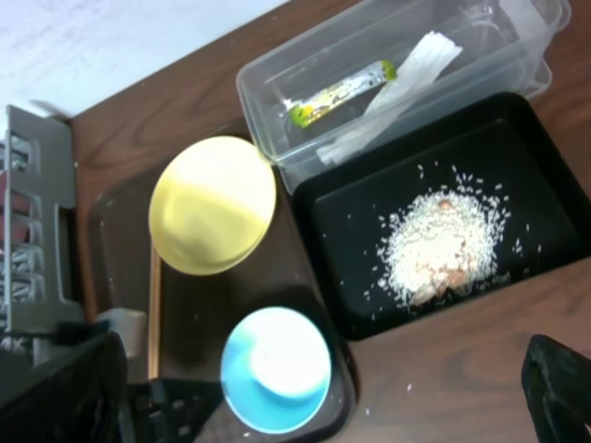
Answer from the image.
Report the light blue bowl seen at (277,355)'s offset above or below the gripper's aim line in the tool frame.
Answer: The up/down move of the end effector in its own frame that lines it up with the light blue bowl seen at (277,355) is 0.251 metres down.
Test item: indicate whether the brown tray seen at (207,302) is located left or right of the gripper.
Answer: The side of the gripper that the brown tray seen at (207,302) is on is the left.
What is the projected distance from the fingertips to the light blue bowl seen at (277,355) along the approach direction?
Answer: Moving straight along its axis, the tool tip reaches the level of the light blue bowl seen at (277,355) after 0.274 metres.
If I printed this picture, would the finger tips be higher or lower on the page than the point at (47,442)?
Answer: In the picture, the finger tips appear higher than the point at (47,442).
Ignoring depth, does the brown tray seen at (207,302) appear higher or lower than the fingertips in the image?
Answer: In the image, the brown tray seen at (207,302) appears higher than the fingertips.
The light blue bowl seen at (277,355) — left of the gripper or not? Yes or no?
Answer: yes
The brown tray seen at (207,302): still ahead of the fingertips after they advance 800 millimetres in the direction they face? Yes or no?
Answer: no
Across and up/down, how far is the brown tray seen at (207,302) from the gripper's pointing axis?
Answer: To center the brown tray seen at (207,302) on the tool axis, the gripper moves 0.141 metres left and 0.228 metres down.
